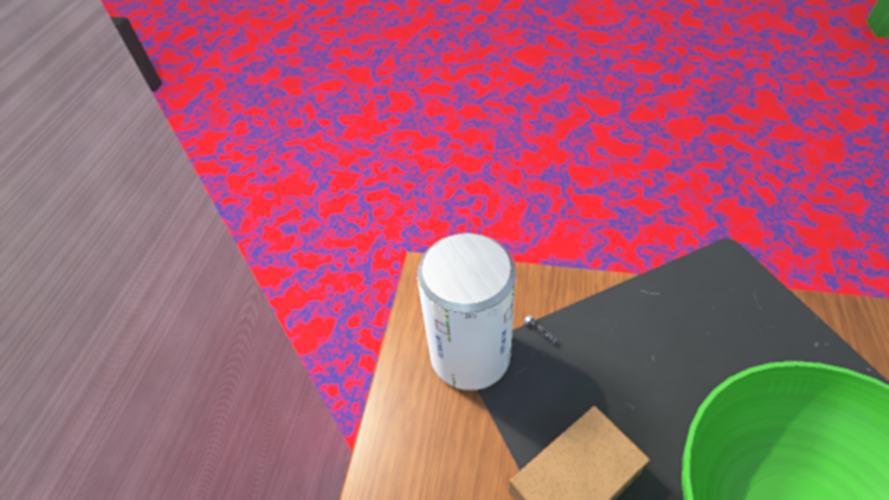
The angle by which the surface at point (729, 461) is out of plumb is 53°.
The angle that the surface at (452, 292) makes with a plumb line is 90°.
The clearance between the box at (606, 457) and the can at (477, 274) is 68 mm.
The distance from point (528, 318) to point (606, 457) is 132 mm.
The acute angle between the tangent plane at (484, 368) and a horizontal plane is 90°.
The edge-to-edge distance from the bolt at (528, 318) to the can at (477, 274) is 21 mm.
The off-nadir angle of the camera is 39°.
